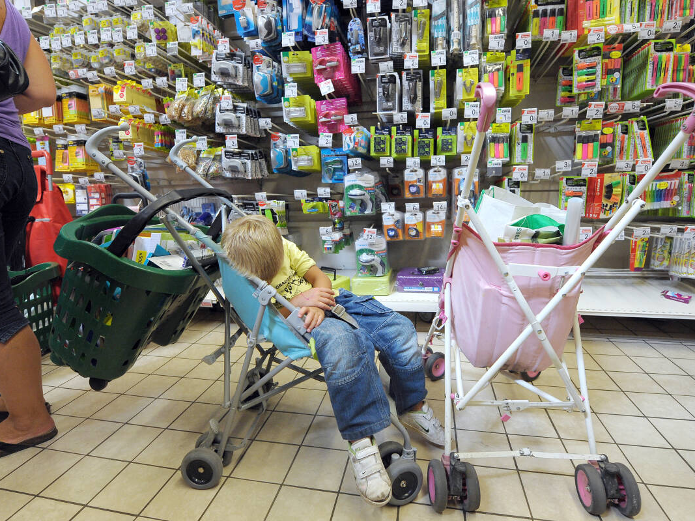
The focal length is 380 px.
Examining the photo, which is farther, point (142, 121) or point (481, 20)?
point (142, 121)

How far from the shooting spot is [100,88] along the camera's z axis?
110 inches

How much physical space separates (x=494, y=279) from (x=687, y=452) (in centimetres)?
106

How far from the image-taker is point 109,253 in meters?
1.07

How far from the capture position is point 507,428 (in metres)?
1.60

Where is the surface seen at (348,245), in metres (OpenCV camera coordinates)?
(0.00, -0.11, 2.96)

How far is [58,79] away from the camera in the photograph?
303 cm

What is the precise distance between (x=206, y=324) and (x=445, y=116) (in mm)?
2209

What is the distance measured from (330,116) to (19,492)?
231cm

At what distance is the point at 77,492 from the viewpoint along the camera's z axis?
4.14 ft

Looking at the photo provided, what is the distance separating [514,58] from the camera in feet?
7.30

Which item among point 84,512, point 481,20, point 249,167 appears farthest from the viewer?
point 249,167

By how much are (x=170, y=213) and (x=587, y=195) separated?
2.40 m

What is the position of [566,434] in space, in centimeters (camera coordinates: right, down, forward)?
(88, 70, 156)

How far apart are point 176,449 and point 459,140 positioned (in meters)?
2.16

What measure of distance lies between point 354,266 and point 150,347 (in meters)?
1.63

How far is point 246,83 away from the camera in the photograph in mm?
2523

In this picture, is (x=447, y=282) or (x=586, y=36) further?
(x=586, y=36)

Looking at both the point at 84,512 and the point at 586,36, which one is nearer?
the point at 84,512

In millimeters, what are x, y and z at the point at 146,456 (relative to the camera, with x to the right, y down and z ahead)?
(-774, 756, 1435)

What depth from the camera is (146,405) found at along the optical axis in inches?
70.2

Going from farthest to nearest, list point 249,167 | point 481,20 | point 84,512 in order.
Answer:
point 249,167
point 481,20
point 84,512

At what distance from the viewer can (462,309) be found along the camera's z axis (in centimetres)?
134
